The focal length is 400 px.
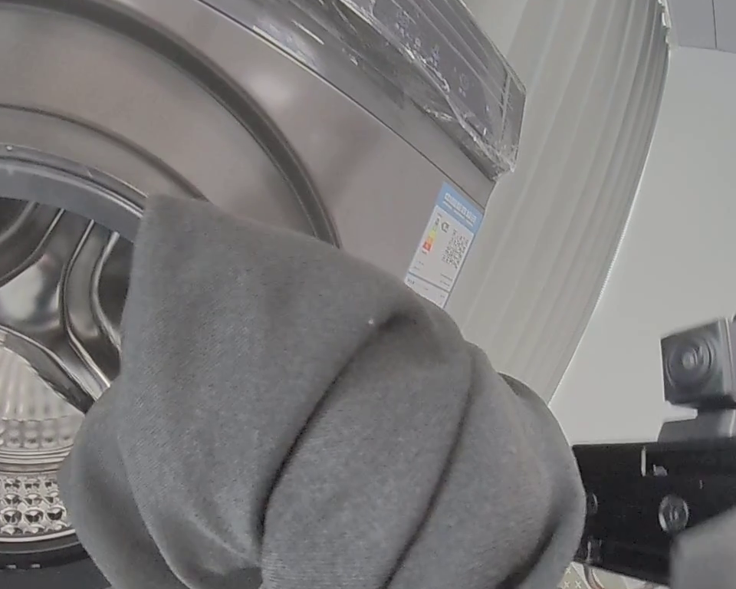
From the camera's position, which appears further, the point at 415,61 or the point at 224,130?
the point at 415,61

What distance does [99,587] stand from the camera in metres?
0.213

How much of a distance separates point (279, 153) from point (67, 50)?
0.374 feet

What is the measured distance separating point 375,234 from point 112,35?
0.184m

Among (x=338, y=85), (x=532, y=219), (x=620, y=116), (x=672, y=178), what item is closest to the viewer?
(x=338, y=85)

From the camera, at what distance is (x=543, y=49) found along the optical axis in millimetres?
1057

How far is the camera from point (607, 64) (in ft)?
4.582

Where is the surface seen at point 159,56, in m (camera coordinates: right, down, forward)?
(-0.092, -0.111, 0.153)

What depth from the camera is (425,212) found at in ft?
0.940

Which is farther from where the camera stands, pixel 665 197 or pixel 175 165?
pixel 665 197

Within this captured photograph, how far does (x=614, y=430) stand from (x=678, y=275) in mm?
975

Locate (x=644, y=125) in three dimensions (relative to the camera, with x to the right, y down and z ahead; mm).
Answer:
(1566, -978, 1949)

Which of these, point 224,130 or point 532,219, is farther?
point 532,219

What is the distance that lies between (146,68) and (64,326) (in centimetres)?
37.0

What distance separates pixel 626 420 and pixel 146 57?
2.622 metres

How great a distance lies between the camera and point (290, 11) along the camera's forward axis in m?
0.176

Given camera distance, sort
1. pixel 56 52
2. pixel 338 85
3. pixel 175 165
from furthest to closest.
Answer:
1. pixel 338 85
2. pixel 175 165
3. pixel 56 52

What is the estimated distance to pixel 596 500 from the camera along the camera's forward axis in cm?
12.5

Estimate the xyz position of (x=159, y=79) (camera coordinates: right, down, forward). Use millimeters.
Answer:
(-93, -101, 158)

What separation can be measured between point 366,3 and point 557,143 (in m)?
1.331

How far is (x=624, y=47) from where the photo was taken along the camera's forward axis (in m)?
1.485

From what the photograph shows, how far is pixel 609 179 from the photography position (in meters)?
1.761

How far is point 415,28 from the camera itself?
0.225 m
